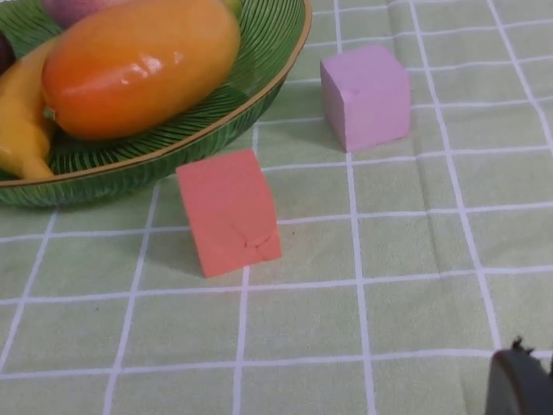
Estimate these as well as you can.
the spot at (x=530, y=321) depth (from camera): 268 mm
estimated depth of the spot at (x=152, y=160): 308 mm
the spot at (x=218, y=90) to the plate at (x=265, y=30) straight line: 51 mm
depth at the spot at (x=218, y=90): 404 mm
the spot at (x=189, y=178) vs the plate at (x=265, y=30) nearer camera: the spot at (x=189, y=178)
